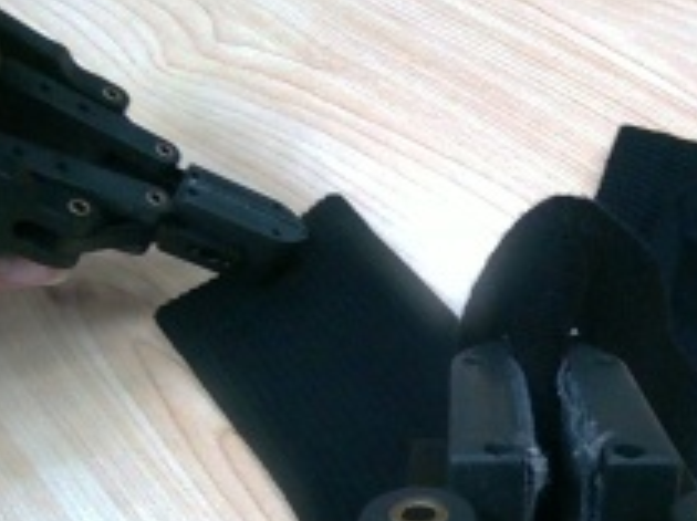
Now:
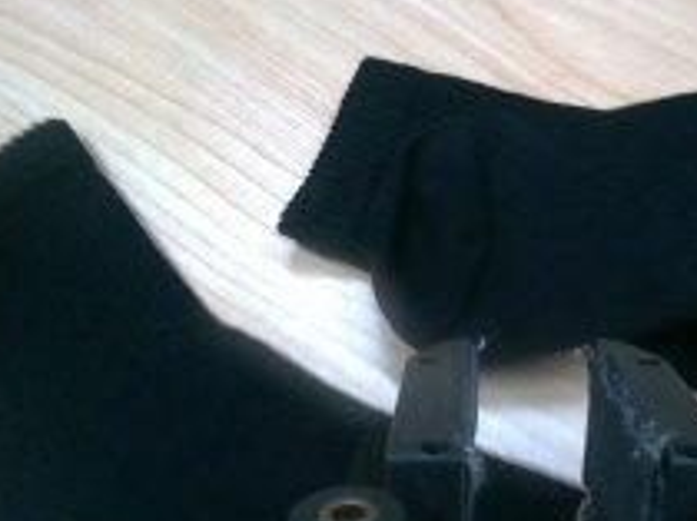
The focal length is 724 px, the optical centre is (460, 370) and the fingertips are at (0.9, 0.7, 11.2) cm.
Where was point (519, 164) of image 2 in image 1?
out of view
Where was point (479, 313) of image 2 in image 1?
out of view
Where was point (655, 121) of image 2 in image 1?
out of view
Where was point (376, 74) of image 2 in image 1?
[635, 139]
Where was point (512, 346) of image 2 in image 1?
out of view
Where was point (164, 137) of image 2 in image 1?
[444, 188]
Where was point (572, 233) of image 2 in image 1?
out of view
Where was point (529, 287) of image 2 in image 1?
out of view
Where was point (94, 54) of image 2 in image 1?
[380, 120]
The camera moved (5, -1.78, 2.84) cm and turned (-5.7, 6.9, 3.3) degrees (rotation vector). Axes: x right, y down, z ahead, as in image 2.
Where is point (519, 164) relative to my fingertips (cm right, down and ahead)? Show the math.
Match in image 1: out of view, so can't triangulate
Depth: about 19.2 cm
Right of the camera = (x - centre x) * depth / focal length = (519 - 460) * 19.2 / 724 = 1.6 cm
Down from the camera = (y - centre y) * depth / focal length = (164 - 370) * 19.2 / 724 = -5.5 cm
Offset = (right, down, depth) - fingertips = (1.6, -5.5, 19.2) - (0.9, 0.7, 11.2) = (0.7, -6.2, 8.0) cm
Between the fingers? no
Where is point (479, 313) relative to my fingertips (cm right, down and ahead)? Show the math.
Match in image 1: out of view, so can't triangulate
Depth: about 17.8 cm
Right of the camera = (x - centre x) * depth / focal length = (479 - 460) * 17.8 / 724 = 0.5 cm
Down from the camera = (y - centre y) * depth / focal length = (313 - 370) * 17.8 / 724 = -1.4 cm
Offset = (right, down, depth) - fingertips = (0.5, -1.4, 17.8) - (0.9, 0.7, 11.2) = (-0.4, -2.1, 6.6) cm
Between the fingers? no
